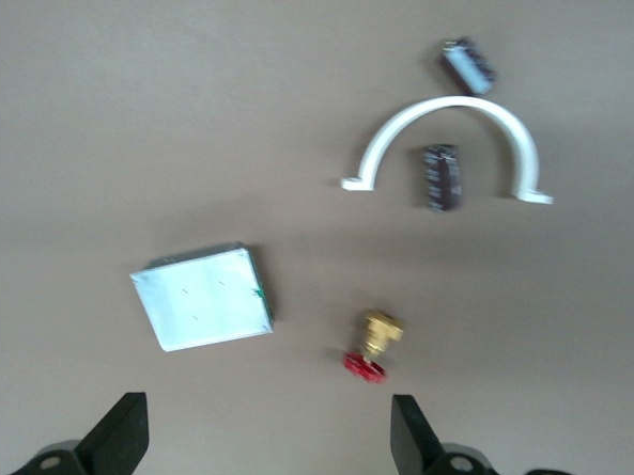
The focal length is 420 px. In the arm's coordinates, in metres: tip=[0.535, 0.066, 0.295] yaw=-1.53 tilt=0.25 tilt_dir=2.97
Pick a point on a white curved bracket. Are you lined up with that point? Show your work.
White curved bracket: at (525, 157)
Where the gripper would land: (300, 226)
Gap right in the image ≈ 0.213 m
Gap up in the image ≈ 0.074 m
Image right, in the arm's axes = (cos(yaw), sin(yaw)) = (cos(-1.53), sin(-1.53)) = (0.041, -0.999)
Image up, in the arm's axes = (-sin(yaw), cos(yaw)) = (0.999, 0.041)
Move = gap right · image right + gap up · image up = 0.213 · (0.041, -0.999) + 0.074 · (0.999, 0.041) = (0.083, -0.210) m
New position = tip + move = (0.535, 0.066) + (0.083, -0.210) = (0.618, -0.144) m
Distance to move = √(0.083² + (-0.210)²) = 0.226 m
Lined up (within 0.02 m)? 0.226 ≥ 0.02, so no
